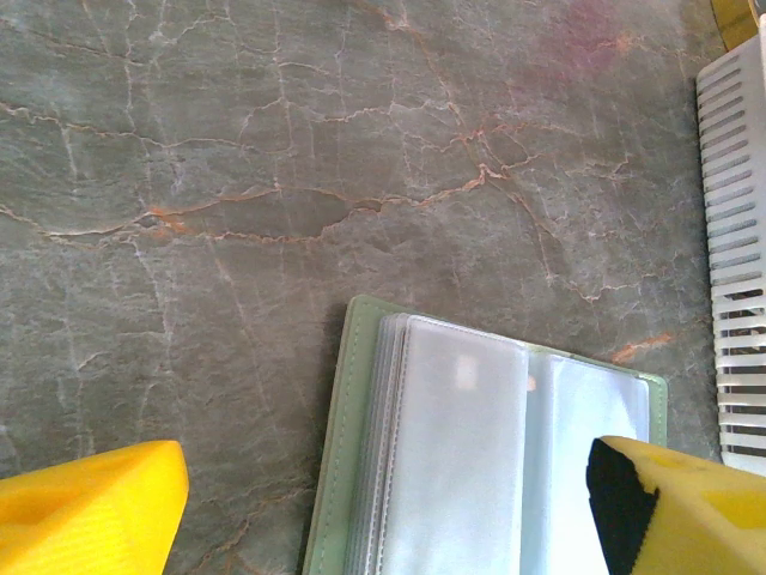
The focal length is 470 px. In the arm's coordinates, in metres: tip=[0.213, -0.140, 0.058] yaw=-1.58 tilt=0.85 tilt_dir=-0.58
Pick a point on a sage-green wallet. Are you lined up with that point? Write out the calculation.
Sage-green wallet: pixel (330, 521)
Spot straight below the gripper: (294, 443)
Offset right in the picture ~ 0.009 m
Offset up in the picture ~ -0.021 m
Picture right, in the arm's axes = (cos(yaw), sin(yaw)) = (cos(-1.58), sin(-1.58)) = (-0.009, -1.000)
Picture up, in the arm's axes = (-sin(yaw), cos(yaw)) = (1.000, -0.009)
Move = offset right * picture right + offset up * picture up = 0.009 * (-0.009, -1.000) + (-0.021) * (1.000, -0.009) = (-0.021, -0.009) m
Target = tip + move = (0.213, -0.140) + (-0.021, -0.009) = (0.192, -0.149) m
Distance to move = sqrt((-0.021)**2 + (-0.009)**2) = 0.023 m
Lined up (within 0.02 m)? 0.023 >= 0.02, so no
